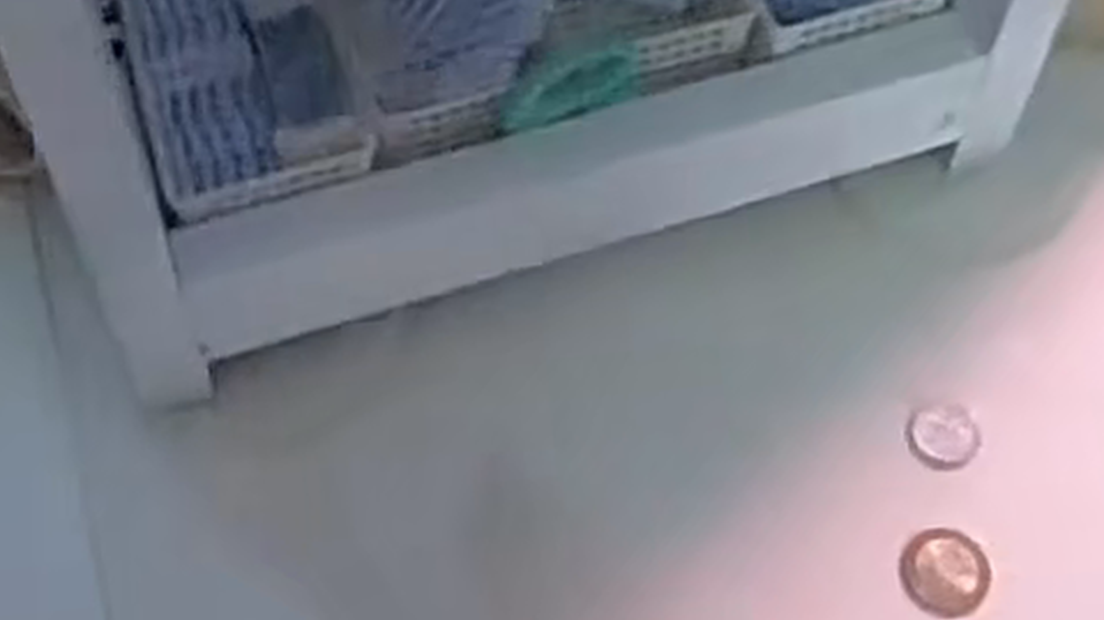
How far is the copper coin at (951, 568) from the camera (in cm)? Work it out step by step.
Edges: (897, 573), (993, 573)
True size ≈ 3.3 cm
Size in the image = 993 − 897 = 96 px
Focal length ≈ 1590 px
Depth = focal length × true size / size in the image = 1590 × 3.3 / 96 = 54.7 cm
